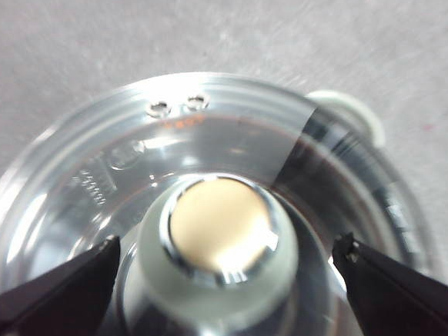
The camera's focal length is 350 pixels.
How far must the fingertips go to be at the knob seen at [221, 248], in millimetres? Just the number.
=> 4
